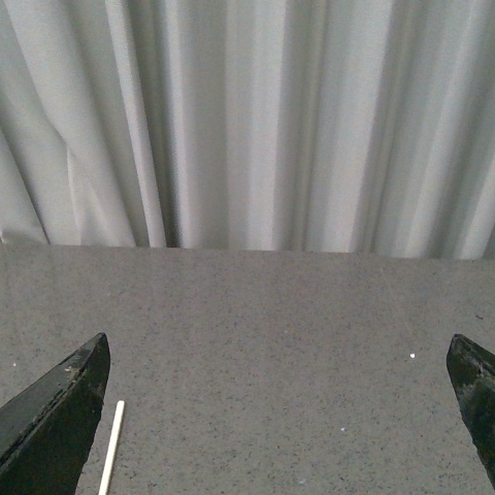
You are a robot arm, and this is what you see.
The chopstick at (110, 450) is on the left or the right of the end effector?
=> left
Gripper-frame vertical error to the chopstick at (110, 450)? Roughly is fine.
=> 0.28 m down
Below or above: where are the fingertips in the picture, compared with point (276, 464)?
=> above
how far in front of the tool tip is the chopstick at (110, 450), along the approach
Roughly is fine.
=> 0.16 m
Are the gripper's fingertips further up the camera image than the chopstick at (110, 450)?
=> yes
